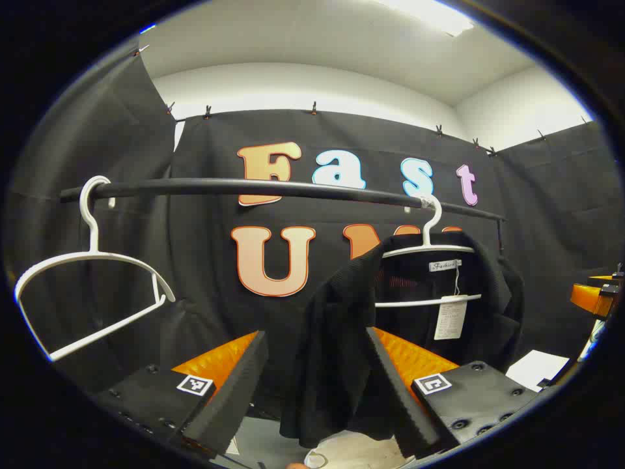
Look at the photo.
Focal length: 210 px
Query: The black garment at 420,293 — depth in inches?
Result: 11.6 in
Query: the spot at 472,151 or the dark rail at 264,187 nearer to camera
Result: the dark rail at 264,187
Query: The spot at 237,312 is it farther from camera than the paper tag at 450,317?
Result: yes
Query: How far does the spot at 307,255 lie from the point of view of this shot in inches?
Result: 34.2 in
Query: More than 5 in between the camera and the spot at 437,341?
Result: yes
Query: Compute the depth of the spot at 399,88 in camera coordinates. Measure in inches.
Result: 47.6 in
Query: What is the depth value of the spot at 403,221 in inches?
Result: 36.0 in
